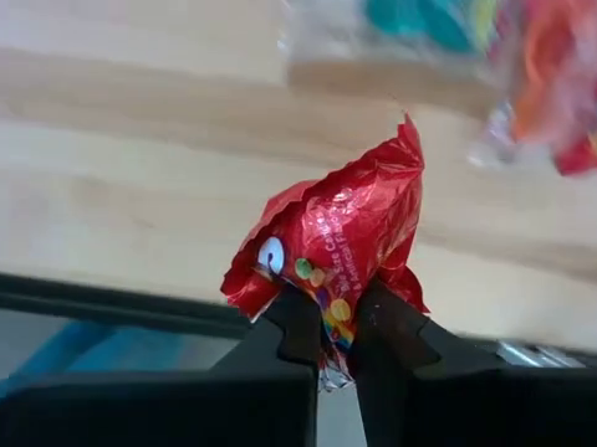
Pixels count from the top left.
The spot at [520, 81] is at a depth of 12.5 centimeters.
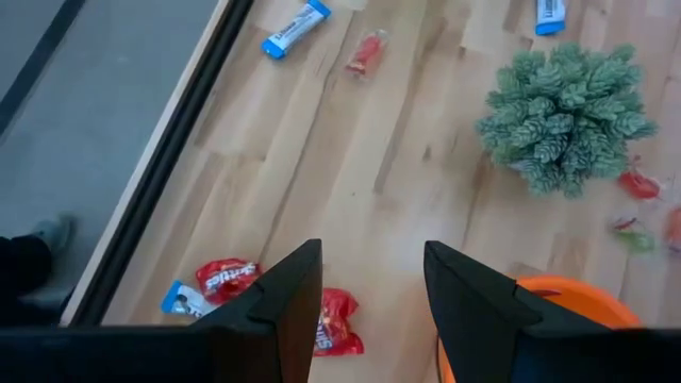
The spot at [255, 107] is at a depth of 41.9 centimeters.
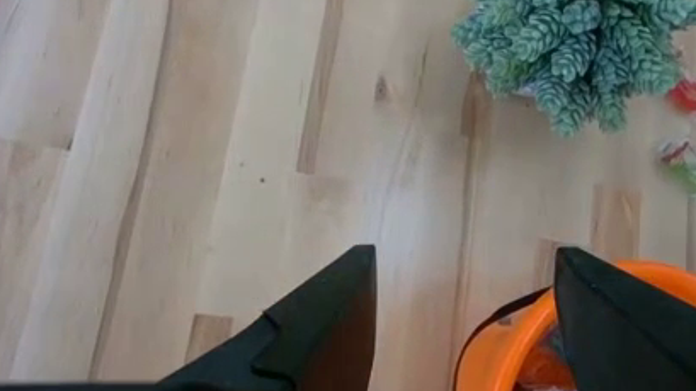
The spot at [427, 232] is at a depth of 37.4 centimeters.
